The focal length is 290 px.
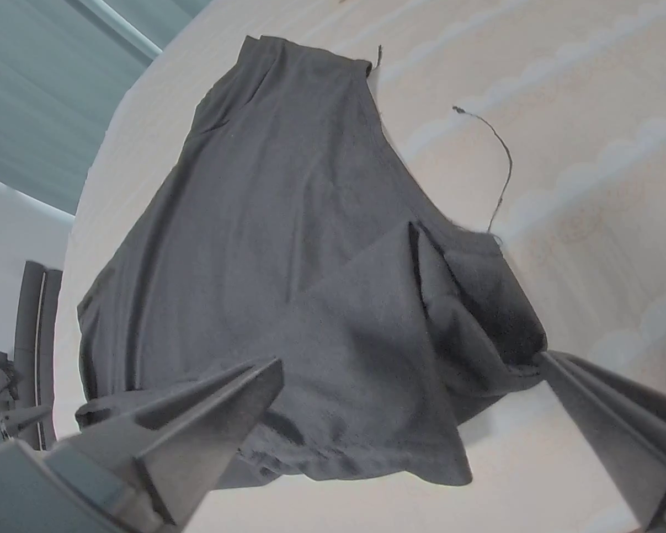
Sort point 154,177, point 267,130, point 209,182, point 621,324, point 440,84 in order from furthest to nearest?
point 154,177 → point 209,182 → point 267,130 → point 440,84 → point 621,324

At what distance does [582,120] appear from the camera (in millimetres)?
102

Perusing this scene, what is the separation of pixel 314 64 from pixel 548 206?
0.740 feet

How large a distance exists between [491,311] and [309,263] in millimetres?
109

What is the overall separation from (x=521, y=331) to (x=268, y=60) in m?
0.330

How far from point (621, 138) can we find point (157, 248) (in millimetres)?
414

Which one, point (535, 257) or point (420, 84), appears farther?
point (420, 84)

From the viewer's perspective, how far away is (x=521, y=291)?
0.363ft

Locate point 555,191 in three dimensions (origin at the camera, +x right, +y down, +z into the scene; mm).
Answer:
(108, -34, 109)

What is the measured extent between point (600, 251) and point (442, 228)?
0.078 metres

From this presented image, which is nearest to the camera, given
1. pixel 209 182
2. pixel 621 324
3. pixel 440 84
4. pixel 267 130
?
pixel 621 324

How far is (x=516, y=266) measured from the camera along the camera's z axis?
0.380ft

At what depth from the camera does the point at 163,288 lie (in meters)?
0.287

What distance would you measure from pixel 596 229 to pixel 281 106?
255mm

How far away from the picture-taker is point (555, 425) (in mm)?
93

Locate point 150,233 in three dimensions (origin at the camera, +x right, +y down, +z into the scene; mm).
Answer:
(-213, -31, 316)

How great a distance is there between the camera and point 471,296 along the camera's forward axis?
0.393 ft

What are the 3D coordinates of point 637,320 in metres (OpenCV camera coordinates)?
(0.125, 0.030, 0.079)

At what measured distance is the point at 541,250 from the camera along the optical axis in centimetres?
11.0

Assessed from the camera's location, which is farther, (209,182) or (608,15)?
(209,182)

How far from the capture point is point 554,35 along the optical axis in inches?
4.48

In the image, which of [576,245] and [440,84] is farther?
[440,84]

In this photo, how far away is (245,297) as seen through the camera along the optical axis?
20.8 centimetres
